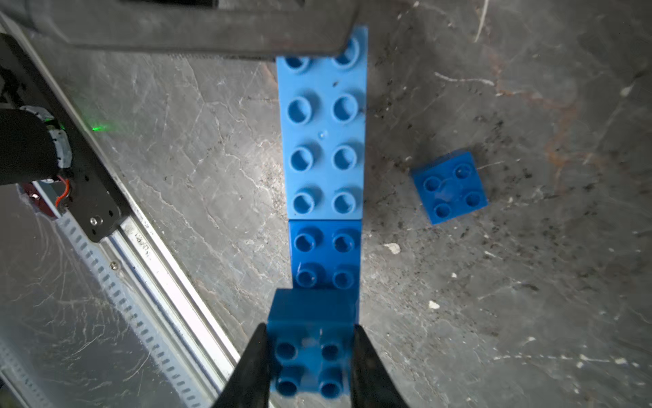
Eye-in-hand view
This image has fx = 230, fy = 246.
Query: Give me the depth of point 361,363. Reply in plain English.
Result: Point 361,363 sits about 7.3cm away.
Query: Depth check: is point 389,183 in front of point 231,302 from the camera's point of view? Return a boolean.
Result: True
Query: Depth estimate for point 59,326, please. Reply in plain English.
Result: Depth: 33.6cm.
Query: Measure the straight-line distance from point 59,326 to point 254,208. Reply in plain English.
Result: 39.0cm or so.
